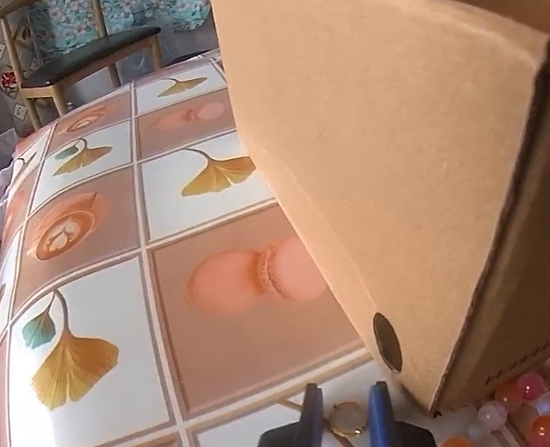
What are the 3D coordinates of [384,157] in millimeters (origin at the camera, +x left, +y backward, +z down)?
(-21, -75, -13)

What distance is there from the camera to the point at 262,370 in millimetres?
127

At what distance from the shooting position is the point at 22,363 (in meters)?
0.15

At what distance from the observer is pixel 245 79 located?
0.17 meters

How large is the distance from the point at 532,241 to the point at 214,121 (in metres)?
0.26

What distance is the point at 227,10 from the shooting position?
0.17 m

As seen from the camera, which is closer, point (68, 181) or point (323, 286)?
point (323, 286)

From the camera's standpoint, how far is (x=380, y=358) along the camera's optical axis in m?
0.12

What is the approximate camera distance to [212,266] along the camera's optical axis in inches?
6.64

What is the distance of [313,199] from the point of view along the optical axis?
134 millimetres

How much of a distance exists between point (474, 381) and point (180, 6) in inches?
71.90

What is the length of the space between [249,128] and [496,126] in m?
0.17

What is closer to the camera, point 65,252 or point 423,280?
point 423,280

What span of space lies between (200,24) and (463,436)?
1.83m

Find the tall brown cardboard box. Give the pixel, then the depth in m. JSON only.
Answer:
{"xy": [404, 160], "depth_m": 0.068}

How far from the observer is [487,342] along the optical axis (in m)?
0.07

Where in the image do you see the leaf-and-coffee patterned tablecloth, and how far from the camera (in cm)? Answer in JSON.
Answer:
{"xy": [114, 257], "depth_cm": 18.4}

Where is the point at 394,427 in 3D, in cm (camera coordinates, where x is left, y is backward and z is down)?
(-2.8, -8.5, 4.9)

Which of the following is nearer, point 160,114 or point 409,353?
point 409,353
